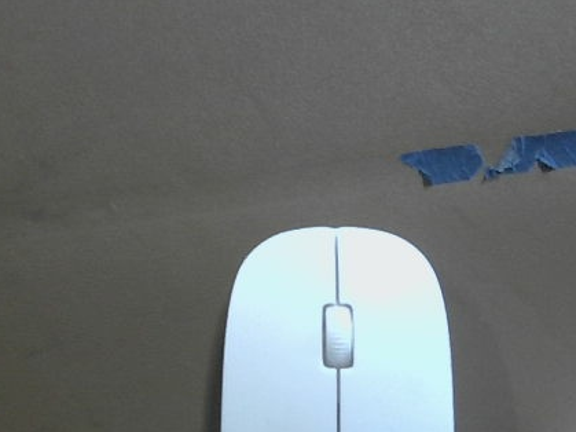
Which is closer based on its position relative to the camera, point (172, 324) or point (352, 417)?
point (352, 417)

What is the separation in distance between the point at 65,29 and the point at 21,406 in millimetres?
107

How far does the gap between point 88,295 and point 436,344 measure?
96 mm

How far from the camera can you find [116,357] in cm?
17.9

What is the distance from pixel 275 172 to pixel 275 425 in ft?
0.221

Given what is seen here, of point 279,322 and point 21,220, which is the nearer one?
point 279,322

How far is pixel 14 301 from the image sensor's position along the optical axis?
180 millimetres

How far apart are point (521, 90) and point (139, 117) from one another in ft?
0.350

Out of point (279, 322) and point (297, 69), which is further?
point (297, 69)

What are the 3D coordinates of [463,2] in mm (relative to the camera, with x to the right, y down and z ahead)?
(49, -59, 178)

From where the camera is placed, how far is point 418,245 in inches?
6.99

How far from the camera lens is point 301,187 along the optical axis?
17.9cm

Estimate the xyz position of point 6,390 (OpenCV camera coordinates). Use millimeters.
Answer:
(-79, 49, 180)

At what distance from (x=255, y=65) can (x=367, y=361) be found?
0.086m

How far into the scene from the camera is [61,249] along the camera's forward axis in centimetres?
18.0

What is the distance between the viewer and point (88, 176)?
0.180 meters

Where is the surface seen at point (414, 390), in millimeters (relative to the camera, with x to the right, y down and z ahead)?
(31, 42, 155)

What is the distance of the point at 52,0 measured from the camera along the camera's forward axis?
0.181 m

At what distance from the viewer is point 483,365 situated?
177mm

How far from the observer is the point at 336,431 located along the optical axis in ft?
0.504

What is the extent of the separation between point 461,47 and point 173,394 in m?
0.125
